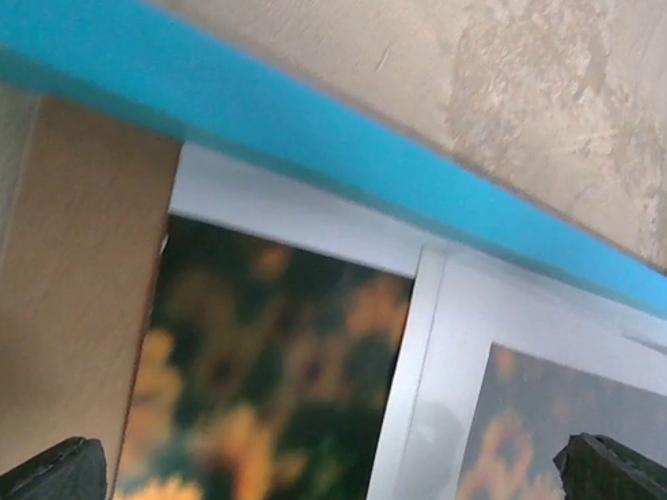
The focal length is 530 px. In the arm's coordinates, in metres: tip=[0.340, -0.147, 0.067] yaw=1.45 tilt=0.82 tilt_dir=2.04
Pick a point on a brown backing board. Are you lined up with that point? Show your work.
Brown backing board: at (56, 370)
Where the gripper would land if lowered straight down: (203, 412)
Offset right in the image ~ -0.033 m
Offset up in the image ~ 0.014 m
Image right, in the arm's axes = (cos(yaw), sin(yaw)) = (cos(1.45), sin(1.45)) = (0.121, 0.993)
Image up, in the arm's axes = (-sin(yaw), cos(yaw)) = (-0.993, 0.121)
Move = offset right * image right + offset up * image up = -0.033 * (0.121, 0.993) + 0.014 * (-0.993, 0.121) = (-0.018, -0.031) m
New position = tip + move = (0.340, -0.147) + (-0.018, -0.031) = (0.322, -0.178) m
Distance to move = sqrt((-0.018)**2 + (-0.031)**2) = 0.036 m
Lined up (within 0.02 m)? 0.036 >= 0.02, so no
